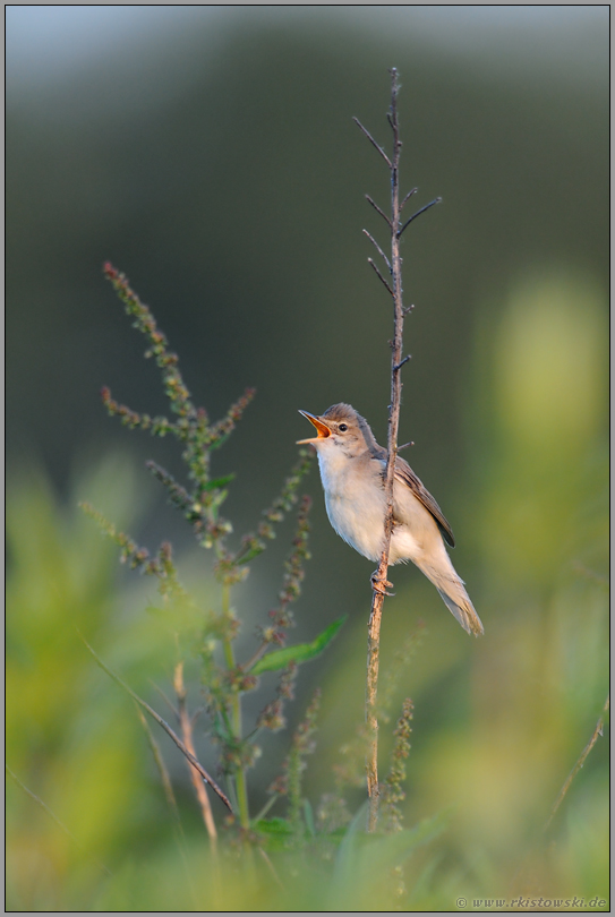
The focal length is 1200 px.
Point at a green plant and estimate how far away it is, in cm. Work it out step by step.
Location: (228, 572)
Edges: (114, 268), (250, 830)
Size in the image = √((250 − 114)² + (830 − 268)²) = 578 px
True size ≈ 24.9 cm
Depth = focal length × true size / size in the image = 1200 × 24.9 / 578 = 51.7 cm
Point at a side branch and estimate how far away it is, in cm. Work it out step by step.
Location: (161, 723)
Edges: (77, 631), (231, 810)
Size in the image = √((231 − 77)² + (810 − 631)²) = 236 px
True size ≈ 9.8 cm
Depth = focal length × true size / size in the image = 1200 × 9.8 / 236 = 49.8 cm
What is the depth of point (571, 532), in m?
0.479
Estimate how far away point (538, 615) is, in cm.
49.5
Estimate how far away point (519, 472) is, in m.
0.475
